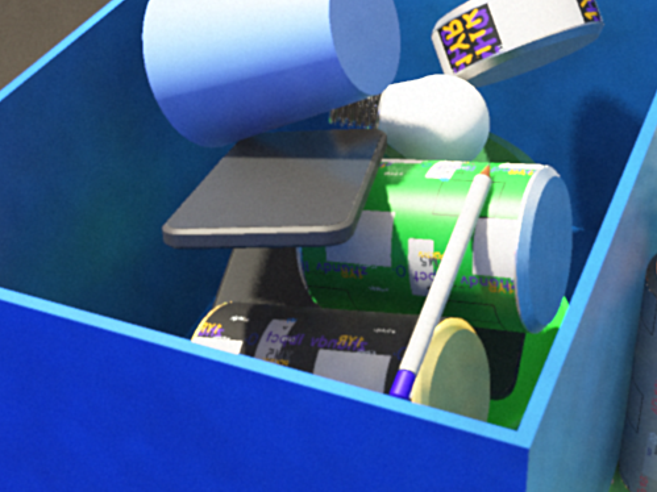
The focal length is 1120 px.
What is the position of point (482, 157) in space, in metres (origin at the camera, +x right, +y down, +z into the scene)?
(0.087, -0.050, 0.636)

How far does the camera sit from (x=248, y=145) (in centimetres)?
53.4

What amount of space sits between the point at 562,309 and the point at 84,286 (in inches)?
9.69

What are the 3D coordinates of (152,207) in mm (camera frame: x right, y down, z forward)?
(-94, -21, 598)

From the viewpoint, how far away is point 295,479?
14.00 inches

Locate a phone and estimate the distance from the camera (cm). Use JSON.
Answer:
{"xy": [282, 192], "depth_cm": 45.5}

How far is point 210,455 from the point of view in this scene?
14.48 inches

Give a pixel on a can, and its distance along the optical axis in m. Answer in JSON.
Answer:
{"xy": [518, 28], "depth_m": 0.549}

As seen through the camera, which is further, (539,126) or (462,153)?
(539,126)

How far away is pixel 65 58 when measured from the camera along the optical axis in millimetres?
500

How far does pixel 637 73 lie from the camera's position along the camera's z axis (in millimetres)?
640

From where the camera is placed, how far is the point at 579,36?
55.9 centimetres

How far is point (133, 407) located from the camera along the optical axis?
369mm

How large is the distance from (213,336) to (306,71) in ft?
0.401

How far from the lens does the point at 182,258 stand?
2.104 ft

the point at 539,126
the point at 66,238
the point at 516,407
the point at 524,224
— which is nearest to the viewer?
the point at 524,224

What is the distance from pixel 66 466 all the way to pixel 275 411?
4.46 inches

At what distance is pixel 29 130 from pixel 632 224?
0.256 m
